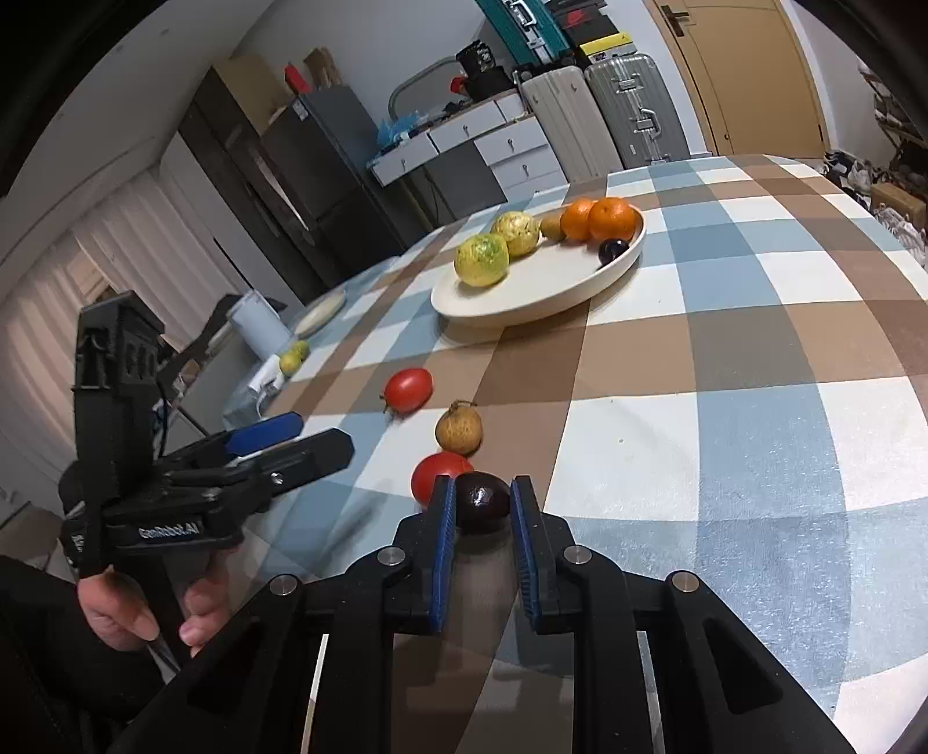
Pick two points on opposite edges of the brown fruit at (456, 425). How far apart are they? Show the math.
Physical size: about 2.4 cm
Edges: (443, 414), (479, 444)
Size in the image = sqrt((479 - 443)^2 + (444 - 414)^2) = 47 px
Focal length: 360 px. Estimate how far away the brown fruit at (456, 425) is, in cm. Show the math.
Distance = focal length * physical size / size in the image = 360 * 2.4 / 47 = 18.4 cm
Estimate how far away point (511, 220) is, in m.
0.310
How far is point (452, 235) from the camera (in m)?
0.556
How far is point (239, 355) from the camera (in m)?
1.139
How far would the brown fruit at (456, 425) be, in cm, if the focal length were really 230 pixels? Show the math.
Distance = focal length * physical size / size in the image = 230 * 2.4 / 47 = 11.7 cm
